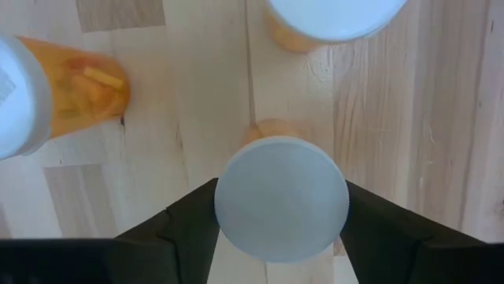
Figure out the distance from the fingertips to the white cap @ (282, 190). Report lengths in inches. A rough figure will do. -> 1
